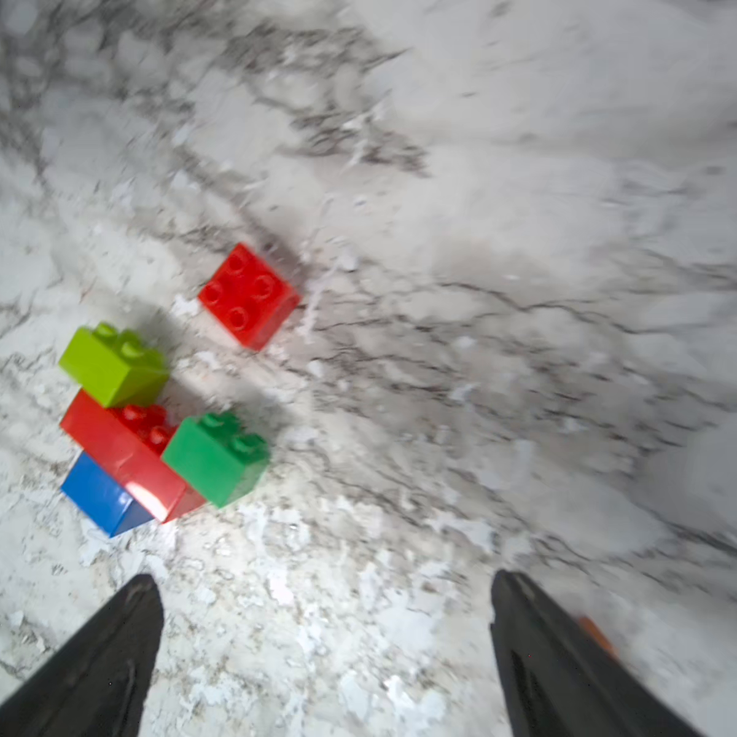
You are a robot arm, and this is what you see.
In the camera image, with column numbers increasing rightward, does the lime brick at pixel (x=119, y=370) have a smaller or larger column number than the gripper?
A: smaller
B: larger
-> A
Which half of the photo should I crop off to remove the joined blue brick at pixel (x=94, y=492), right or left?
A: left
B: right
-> A
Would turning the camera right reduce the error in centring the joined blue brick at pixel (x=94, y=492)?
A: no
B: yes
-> A
